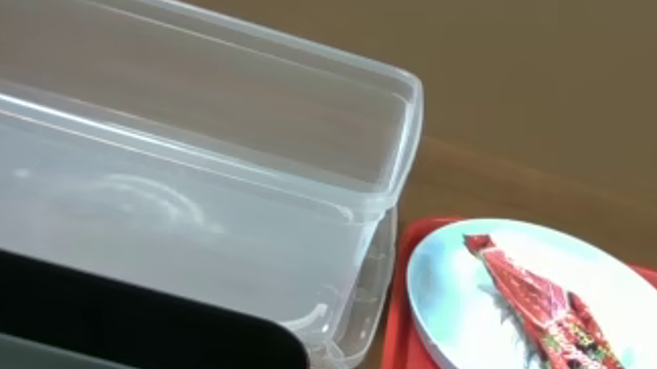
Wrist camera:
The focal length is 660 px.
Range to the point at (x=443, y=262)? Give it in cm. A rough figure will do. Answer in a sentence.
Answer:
From the lens, the point at (x=443, y=262) is about 42 cm away.
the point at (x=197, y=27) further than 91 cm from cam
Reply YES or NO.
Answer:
NO
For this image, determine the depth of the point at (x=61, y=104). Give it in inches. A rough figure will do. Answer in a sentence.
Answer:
From the viewpoint of this photo, the point at (x=61, y=104) is 19 in away.
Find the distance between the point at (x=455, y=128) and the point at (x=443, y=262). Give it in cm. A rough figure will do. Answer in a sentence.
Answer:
The direct distance between the point at (x=455, y=128) and the point at (x=443, y=262) works out to 22 cm.
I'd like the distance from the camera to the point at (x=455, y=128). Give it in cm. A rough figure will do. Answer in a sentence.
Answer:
Along the camera's viewing axis, the point at (x=455, y=128) is 61 cm out.
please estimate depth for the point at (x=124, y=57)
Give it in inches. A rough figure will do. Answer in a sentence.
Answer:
The point at (x=124, y=57) has a depth from the camera of 18 in.
